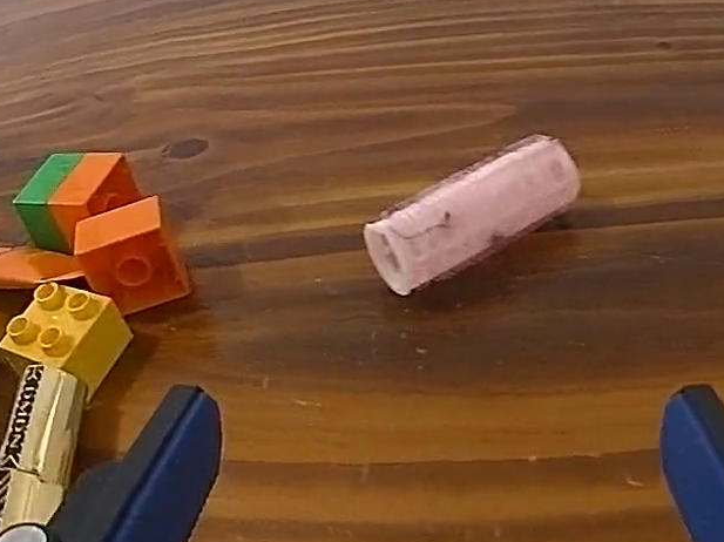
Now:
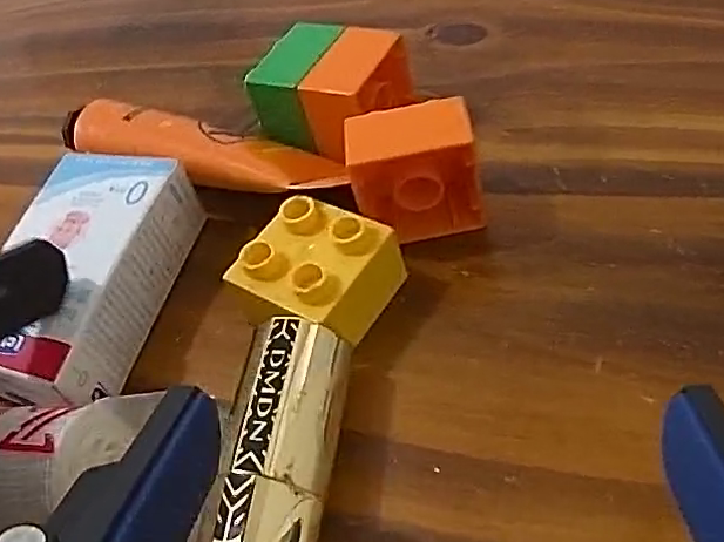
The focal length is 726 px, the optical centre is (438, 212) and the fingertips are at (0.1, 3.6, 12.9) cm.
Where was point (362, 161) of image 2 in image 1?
[85, 251]
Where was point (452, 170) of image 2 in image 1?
[153, 251]
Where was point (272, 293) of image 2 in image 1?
[28, 351]
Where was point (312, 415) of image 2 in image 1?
[51, 429]
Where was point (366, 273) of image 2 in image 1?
[92, 331]
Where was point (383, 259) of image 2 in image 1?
[105, 321]
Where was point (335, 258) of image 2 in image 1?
[70, 323]
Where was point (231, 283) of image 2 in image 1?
[3, 349]
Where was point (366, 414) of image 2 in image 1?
[99, 436]
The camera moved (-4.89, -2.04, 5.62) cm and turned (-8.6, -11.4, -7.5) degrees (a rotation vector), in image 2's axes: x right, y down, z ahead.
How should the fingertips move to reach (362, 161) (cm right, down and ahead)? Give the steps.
Match in image 1: (85, 251)
Lens distortion: too large to triangulate
Depth by eye ≈ 17.1 cm
Right of the camera = (x − centre x) × depth / focal length = (362 − 438) × 17.1 / 726 = -1.8 cm
Down from the camera = (y − centre y) × depth / focal length = (161 − 212) × 17.1 / 726 = -1.2 cm
From the fingertips = (right, down, depth) − fingertips = (-1.8, -1.2, 17.1) − (0.1, 3.6, 12.9) = (-1.9, -4.8, 4.2) cm
Would the fingertips close on that exact spot? no
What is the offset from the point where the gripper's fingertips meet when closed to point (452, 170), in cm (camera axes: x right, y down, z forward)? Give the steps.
Match in image 1: (153, 251)
Lens distortion: too large to triangulate
Depth by eye ≈ 17.5 cm
Right of the camera = (x − centre x) × depth / focal length = (452 − 438) × 17.5 / 726 = 0.3 cm
Down from the camera = (y − centre y) × depth / focal length = (170 − 212) × 17.5 / 726 = -1.0 cm
From the fingertips = (right, down, depth) − fingertips = (0.3, -1.0, 17.5) − (0.1, 3.6, 12.9) = (0.2, -4.6, 4.6) cm
Would the fingertips close on that exact spot? no
